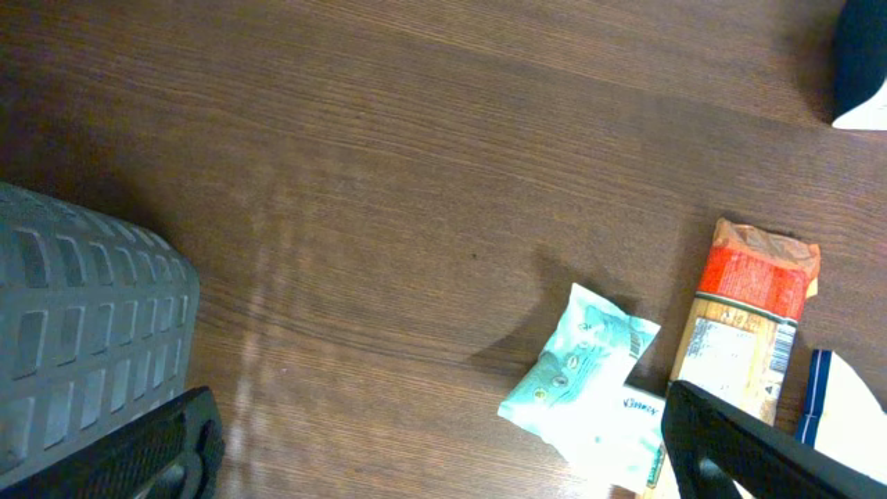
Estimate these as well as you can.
How far does the teal packet sit from the gripper fingertips? No need to be exact.
269 mm
What is the depth value of the grey slotted basket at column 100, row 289? No need to be exact.
224 mm
